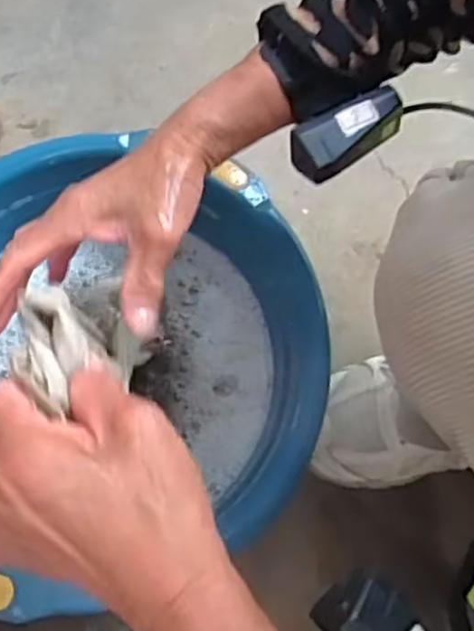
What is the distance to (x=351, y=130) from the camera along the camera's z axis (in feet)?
1.324

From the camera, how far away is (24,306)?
1.045ft

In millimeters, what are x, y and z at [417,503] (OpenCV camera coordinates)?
(148, 151, 645)

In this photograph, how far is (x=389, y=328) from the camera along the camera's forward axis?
289 millimetres

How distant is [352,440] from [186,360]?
14.3 centimetres

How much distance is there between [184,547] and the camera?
10.63 inches

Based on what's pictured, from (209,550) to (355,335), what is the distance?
416 millimetres

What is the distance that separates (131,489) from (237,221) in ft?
1.107

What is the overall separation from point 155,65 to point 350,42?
0.392 meters

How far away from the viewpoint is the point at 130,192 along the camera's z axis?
38.8 centimetres

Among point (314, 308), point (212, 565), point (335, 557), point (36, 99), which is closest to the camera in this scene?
point (212, 565)

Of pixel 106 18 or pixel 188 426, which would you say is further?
pixel 106 18

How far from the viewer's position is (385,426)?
1.909 ft

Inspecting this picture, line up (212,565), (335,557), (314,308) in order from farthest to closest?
1. (335,557)
2. (314,308)
3. (212,565)

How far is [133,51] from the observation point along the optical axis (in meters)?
0.744

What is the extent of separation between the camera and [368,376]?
61.2cm

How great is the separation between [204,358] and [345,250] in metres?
0.187

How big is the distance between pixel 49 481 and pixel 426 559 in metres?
0.445

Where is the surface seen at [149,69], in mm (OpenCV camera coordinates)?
(-95, -266, 732)

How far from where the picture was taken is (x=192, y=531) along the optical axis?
0.274m

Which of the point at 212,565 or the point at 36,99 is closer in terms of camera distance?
the point at 212,565

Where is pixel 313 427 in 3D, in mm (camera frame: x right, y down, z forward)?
(53, 76, 534)
